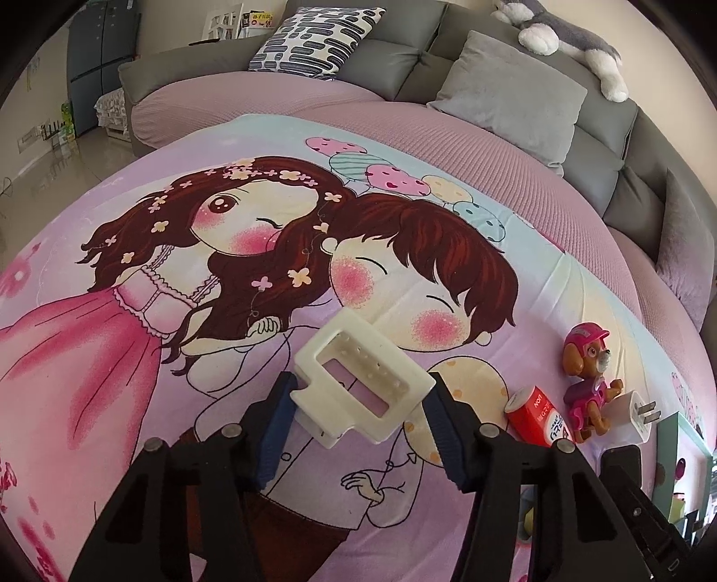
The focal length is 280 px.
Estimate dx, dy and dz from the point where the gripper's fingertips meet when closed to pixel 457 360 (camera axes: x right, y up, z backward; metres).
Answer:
(0.056, 0.006, -0.013)

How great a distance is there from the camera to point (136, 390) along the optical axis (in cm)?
9.4

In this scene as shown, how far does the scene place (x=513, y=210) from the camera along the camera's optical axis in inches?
11.79

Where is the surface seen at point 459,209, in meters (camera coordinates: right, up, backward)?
(0.094, 0.091, -0.232)

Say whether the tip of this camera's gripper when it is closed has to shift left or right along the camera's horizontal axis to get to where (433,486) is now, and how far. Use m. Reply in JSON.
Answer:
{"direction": "right", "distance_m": 0.035}

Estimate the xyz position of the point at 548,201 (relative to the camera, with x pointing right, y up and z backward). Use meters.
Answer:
(0.317, 0.177, -0.352)

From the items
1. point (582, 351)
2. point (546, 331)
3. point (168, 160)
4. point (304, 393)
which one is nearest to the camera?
point (304, 393)

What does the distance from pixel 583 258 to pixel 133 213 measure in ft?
1.68

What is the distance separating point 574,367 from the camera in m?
0.14

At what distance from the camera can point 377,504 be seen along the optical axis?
0.10 metres

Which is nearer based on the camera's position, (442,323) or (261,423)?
(261,423)

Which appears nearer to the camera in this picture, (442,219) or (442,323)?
(442,323)

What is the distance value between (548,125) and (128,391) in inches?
34.63

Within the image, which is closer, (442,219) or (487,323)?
(487,323)

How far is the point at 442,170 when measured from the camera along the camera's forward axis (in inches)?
12.25

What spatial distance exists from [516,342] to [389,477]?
11.5 centimetres

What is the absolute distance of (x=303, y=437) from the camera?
0.354ft

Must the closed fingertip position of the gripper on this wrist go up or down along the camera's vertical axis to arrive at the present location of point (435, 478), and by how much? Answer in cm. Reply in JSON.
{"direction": "down", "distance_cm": 4.4}

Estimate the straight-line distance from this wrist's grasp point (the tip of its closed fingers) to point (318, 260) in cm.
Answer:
7.3

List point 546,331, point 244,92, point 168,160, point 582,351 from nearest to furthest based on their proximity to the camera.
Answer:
point 582,351
point 546,331
point 168,160
point 244,92

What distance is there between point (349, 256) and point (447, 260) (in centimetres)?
7.0

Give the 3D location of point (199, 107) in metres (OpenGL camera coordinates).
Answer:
(-0.385, 0.488, -0.452)

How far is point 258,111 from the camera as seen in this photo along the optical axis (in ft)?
1.40

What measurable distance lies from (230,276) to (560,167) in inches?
31.72

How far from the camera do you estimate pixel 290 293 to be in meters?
0.14

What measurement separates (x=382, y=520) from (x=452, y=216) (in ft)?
0.73

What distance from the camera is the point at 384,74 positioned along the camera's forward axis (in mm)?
675
